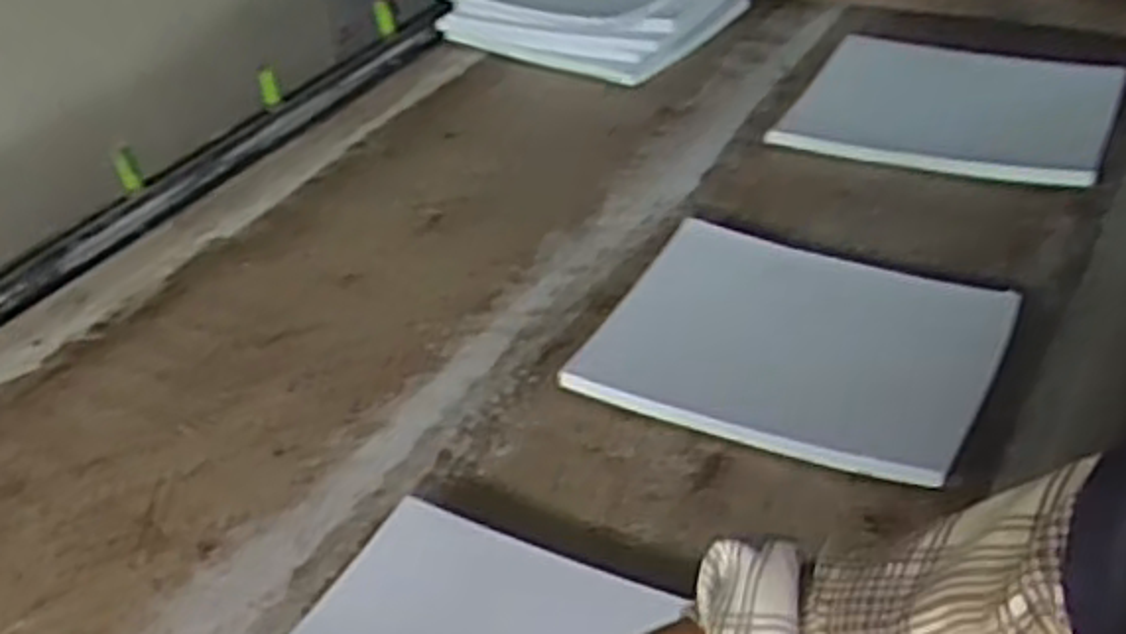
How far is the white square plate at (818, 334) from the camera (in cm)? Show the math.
Edges: (601, 322), (982, 407)
Actual span ≈ 27.5 cm
Apparent span = sqrt((982 - 601)^2 + (407 - 322)^2) = 390 px
Focal length ≈ 1170 px
Distance from the camera = focal length * actual span / apparent span = 1170 * 27.5 / 390 = 82.5 cm
